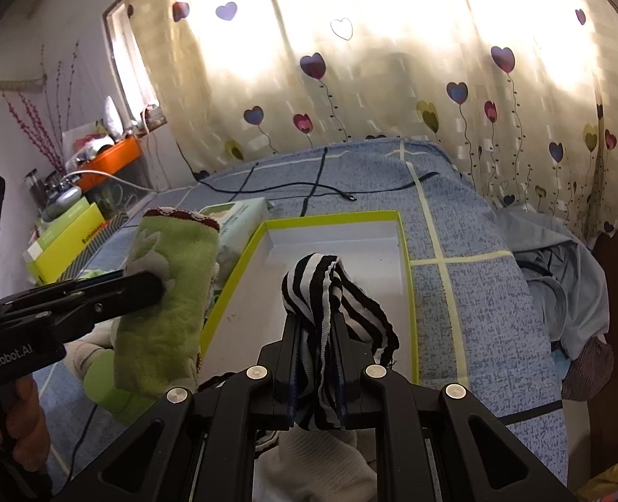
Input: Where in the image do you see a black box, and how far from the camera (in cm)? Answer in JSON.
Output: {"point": null, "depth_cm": null}
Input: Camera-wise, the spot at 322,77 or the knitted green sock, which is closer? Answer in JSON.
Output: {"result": "knitted green sock"}
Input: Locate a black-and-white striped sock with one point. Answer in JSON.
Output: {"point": [334, 304]}
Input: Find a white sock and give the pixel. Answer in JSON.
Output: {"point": [325, 469]}
